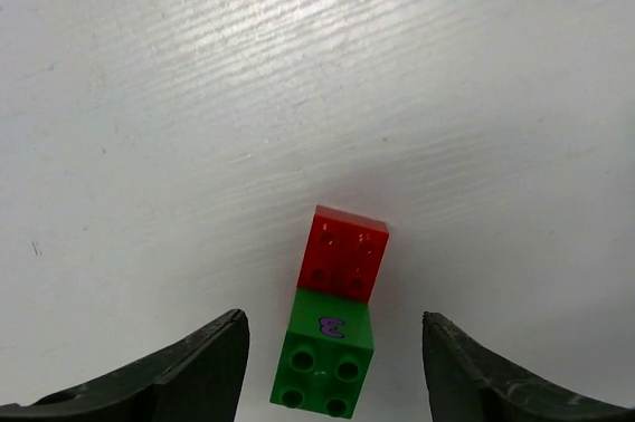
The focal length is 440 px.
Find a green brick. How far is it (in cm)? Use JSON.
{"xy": [327, 354], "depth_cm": 15.3}
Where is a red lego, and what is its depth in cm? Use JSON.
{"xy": [347, 242], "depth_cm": 17.9}
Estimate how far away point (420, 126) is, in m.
0.181
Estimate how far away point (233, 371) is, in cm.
13.0
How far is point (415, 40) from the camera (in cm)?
17.0
